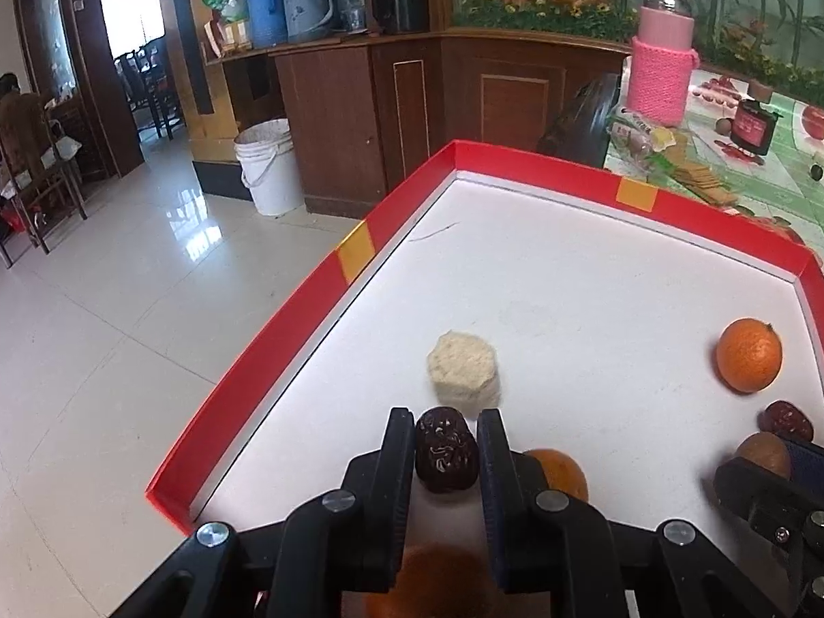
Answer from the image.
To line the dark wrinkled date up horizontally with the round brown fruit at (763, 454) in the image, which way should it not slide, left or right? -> left
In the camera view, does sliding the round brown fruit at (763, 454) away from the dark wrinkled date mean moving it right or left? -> right
